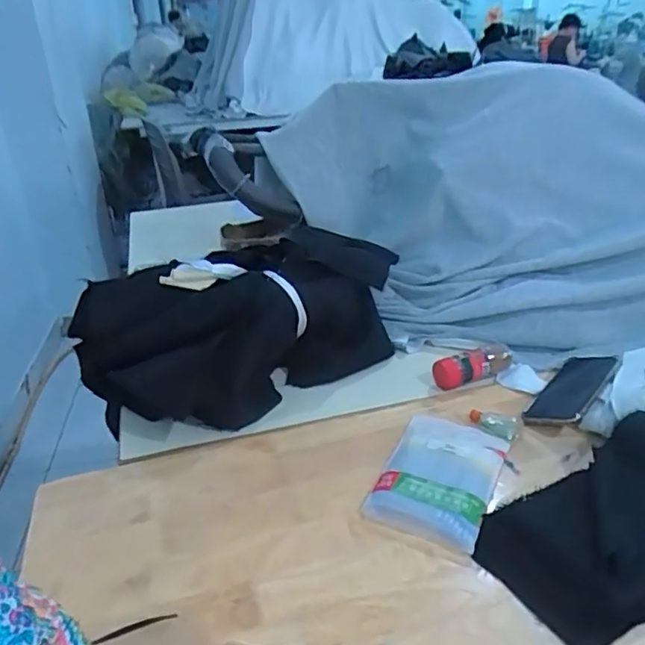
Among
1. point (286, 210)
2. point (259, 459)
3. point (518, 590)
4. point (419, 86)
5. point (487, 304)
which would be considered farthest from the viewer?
point (286, 210)

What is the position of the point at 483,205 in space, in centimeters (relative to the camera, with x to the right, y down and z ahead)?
(26.5, -19.2, 95.2)

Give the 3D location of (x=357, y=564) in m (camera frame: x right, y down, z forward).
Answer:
(0.033, 0.223, 0.535)

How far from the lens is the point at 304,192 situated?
113.2 centimetres

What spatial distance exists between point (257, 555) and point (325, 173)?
0.78m

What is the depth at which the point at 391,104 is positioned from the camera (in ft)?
3.27

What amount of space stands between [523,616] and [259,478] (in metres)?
0.30

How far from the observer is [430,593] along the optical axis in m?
0.50

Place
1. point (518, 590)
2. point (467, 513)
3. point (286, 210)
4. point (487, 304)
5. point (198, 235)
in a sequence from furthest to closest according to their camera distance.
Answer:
point (198, 235)
point (286, 210)
point (487, 304)
point (467, 513)
point (518, 590)

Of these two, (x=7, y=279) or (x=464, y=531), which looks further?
(x=7, y=279)

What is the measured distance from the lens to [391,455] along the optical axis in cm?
65.1

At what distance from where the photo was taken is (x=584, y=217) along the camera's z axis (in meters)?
0.88

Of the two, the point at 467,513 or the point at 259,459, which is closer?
the point at 467,513

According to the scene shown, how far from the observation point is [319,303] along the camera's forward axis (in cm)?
79.4

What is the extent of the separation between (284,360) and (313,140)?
51.1 cm

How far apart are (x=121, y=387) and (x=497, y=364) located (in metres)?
0.50

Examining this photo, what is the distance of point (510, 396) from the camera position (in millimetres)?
745

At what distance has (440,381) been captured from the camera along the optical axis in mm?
789

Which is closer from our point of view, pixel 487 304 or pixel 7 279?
pixel 487 304

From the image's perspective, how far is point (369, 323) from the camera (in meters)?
0.84

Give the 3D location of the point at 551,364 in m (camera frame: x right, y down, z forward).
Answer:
(0.319, 0.059, 0.807)

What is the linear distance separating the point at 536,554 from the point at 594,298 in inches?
17.33

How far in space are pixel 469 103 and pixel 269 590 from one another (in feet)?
2.56
